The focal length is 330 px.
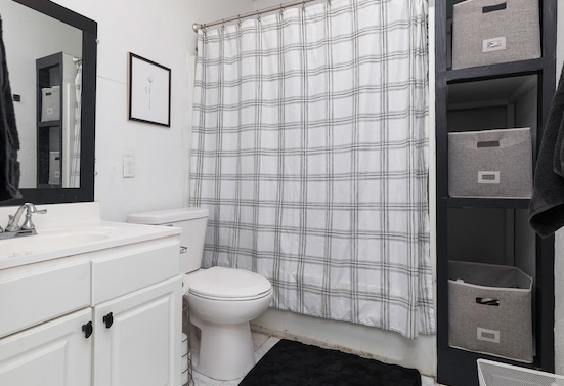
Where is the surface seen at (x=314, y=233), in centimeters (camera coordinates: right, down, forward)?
(19, 24, 191)

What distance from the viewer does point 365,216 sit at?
1.78 metres

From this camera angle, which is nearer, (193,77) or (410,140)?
(410,140)

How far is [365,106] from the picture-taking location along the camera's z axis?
1770mm

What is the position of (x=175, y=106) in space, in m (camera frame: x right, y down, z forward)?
(-0.68, -0.55, 2.09)

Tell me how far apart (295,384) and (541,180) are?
4.47 ft

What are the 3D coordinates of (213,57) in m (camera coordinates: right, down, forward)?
(-0.46, -0.90, 2.17)

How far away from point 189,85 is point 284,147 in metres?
0.81

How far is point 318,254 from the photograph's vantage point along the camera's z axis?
1.90m

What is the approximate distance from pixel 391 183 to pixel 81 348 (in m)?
1.48

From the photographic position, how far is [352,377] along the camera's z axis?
168 centimetres

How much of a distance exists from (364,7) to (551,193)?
1342 mm

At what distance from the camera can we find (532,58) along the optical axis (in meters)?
1.45

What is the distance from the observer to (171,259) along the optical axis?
1.37m

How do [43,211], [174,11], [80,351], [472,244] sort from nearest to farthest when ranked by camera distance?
[80,351]
[43,211]
[174,11]
[472,244]

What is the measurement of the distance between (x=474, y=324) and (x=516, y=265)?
150 centimetres

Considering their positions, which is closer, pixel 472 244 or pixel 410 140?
pixel 410 140

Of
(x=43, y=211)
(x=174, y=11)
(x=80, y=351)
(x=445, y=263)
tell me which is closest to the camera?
(x=80, y=351)

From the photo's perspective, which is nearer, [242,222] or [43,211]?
[43,211]

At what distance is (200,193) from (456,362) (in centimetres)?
173

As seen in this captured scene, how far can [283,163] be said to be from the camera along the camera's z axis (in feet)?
6.51

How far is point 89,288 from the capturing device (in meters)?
1.05

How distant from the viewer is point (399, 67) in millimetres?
1692
